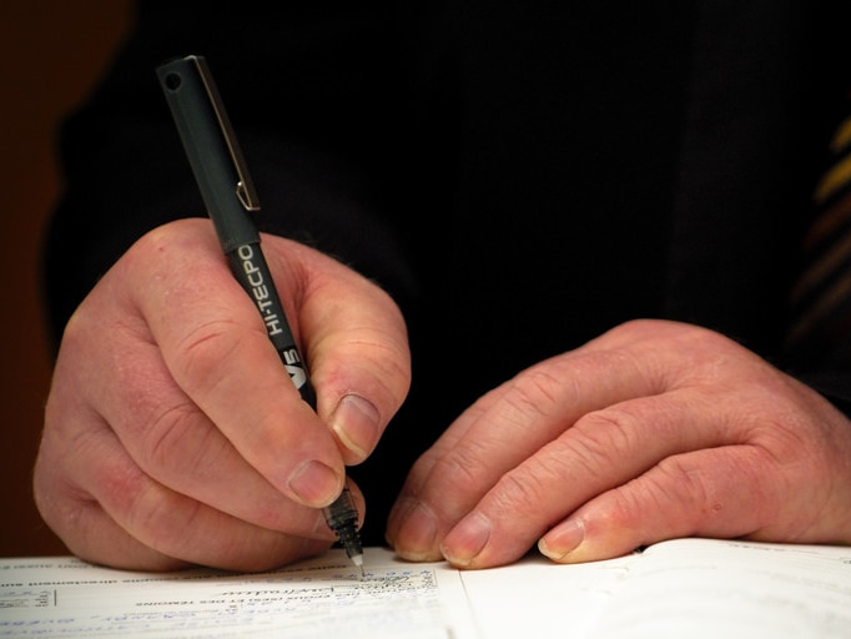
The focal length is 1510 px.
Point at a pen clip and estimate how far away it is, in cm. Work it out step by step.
Location: (228, 137)
Edges: (199, 56), (255, 210)
Size in pixels = √((255 − 199)² + (210 − 56)²) = 164 px
Physical size ≈ 4.0 cm
Depth = focal length × physical size / size in pixels = 1510 × 4.0 / 164 = 36.8 cm
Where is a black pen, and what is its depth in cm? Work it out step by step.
Location: (242, 231)
Edges: (179, 59), (362, 568)
Size in pixels = √((362 − 179)² + (568 − 59)²) = 541 px
Physical size ≈ 13.2 cm
Depth = focal length × physical size / size in pixels = 1510 × 13.2 / 541 = 36.8 cm
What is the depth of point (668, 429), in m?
0.385
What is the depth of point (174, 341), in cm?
35.3
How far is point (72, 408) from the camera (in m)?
0.376
